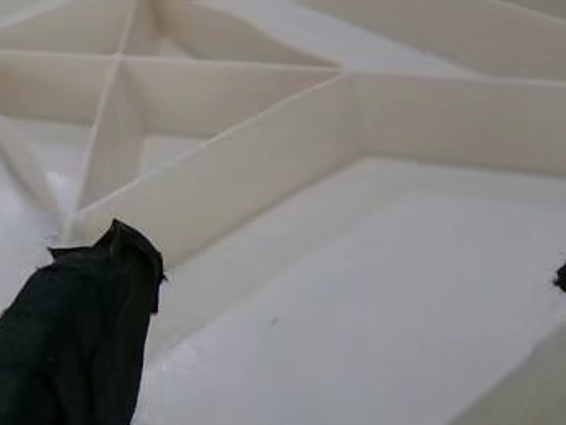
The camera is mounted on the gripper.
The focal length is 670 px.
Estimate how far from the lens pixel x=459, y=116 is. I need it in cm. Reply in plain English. Pixel x=459, y=116 is at a depth of 21.0 centimeters.
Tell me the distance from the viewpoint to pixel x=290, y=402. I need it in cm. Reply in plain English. The camera sees pixel x=290, y=402 at a depth of 16.0 centimeters.
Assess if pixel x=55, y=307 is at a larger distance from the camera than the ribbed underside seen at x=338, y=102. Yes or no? No
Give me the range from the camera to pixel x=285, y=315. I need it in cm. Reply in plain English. Seen from the camera, pixel x=285, y=315 lies at a depth of 18.4 centimeters.
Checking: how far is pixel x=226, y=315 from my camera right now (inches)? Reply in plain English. The distance from the camera to pixel x=226, y=315 is 7.4 inches.
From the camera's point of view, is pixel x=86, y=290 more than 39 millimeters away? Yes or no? Yes
